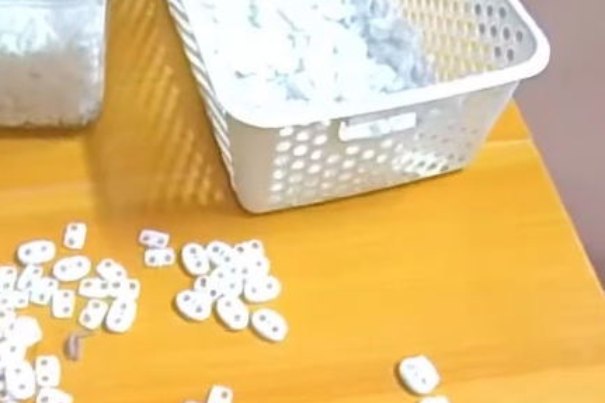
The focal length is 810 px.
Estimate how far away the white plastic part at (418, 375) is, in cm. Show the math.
Endpoints: (397, 375), (440, 375)
Actual size: about 2.5 cm
Size in the image = 440 - 397 = 43 px
Depth = focal length * actual size / size in the image = 810 * 2.5 / 43 = 47.1 cm
